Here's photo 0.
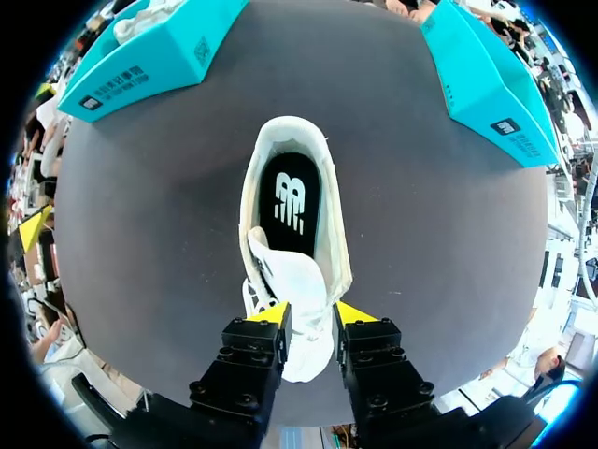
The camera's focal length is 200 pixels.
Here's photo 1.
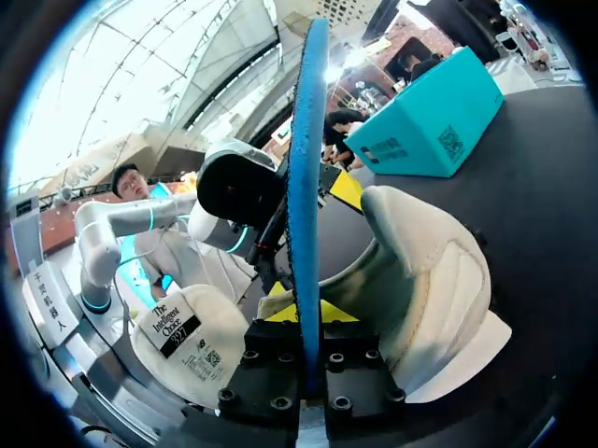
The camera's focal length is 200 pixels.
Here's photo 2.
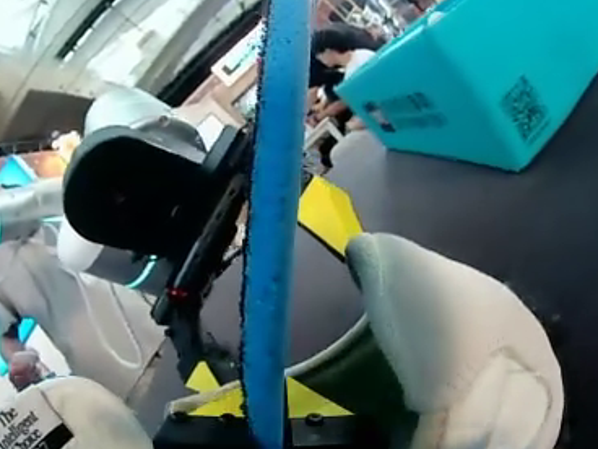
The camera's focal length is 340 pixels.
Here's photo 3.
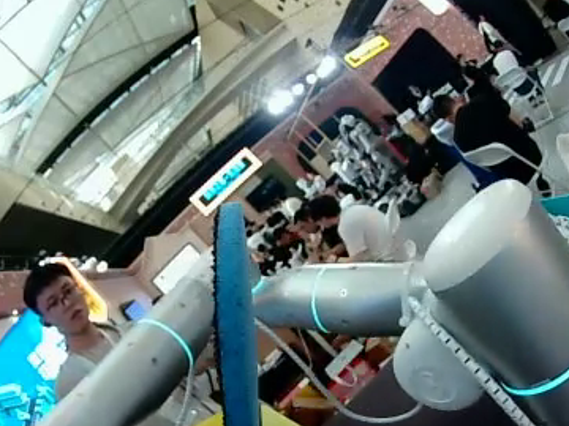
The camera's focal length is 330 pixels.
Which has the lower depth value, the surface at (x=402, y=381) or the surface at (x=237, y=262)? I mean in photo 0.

the surface at (x=402, y=381)

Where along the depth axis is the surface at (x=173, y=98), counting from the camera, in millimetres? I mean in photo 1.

around 3322 millimeters

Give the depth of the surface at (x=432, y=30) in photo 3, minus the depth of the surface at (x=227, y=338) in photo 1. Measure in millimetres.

5543 millimeters

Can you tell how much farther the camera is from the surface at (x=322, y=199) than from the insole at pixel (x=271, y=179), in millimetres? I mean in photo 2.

around 78 millimeters

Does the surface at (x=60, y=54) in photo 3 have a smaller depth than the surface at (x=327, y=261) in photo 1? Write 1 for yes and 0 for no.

0

